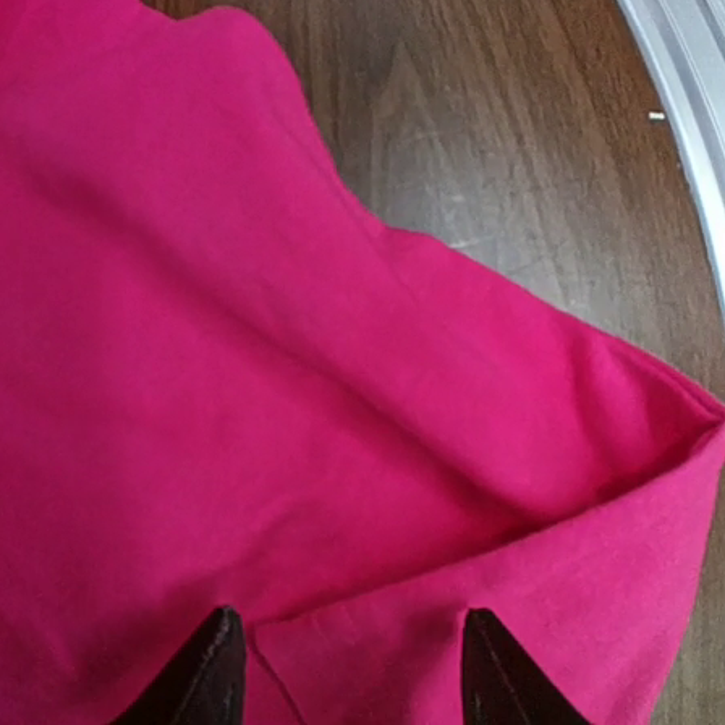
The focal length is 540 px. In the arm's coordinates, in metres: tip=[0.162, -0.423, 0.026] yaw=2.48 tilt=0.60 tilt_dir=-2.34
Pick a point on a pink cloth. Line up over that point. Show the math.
Pink cloth: at (141, 384)
Spot straight below the gripper: (347, 612)
Gap right in the image ≈ -0.045 m
Gap up in the image ≈ 0.048 m
Image right, in the arm's axes = (cos(yaw), sin(yaw)) = (cos(2.48), sin(2.48)) = (-0.789, 0.614)
Image up, in the arm's axes = (-sin(yaw), cos(yaw)) = (-0.614, -0.789)
Move = gap right × image right + gap up × image up = -0.045 × (-0.789, 0.614) + 0.048 × (-0.614, -0.789) = (0.006, -0.066) m
Target = tip + move = (0.162, -0.423) + (0.006, -0.066) = (0.168, -0.489) m
Length of the move = √(0.006² + (-0.066)²) = 0.066 m
Lined up before the move (within 0.02 m)? 0.066 ≥ 0.02, so no
